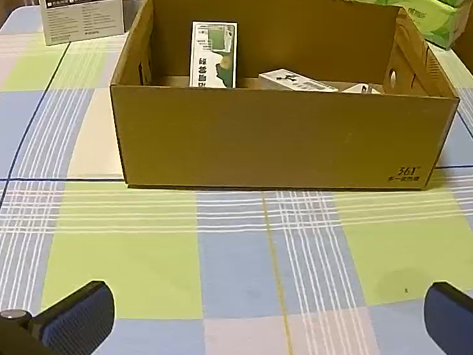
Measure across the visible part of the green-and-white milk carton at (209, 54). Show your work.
True span ≈ 5.5 cm
Opposite edges: (190, 54), (236, 55)
Span in the image = √((236 - 190)² + (55 - 54)²) = 46 px
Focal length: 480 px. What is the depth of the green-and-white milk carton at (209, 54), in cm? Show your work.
Distance = focal length · true span / span in the image = 480 · 5.5 / 46 = 57.4 cm
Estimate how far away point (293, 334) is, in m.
0.383
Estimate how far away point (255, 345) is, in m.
0.373
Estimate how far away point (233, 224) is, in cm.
46.6
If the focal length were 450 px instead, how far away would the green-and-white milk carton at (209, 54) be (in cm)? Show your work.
Distance = focal length · true span / span in the image = 450 · 5.5 / 46 = 53.8 cm
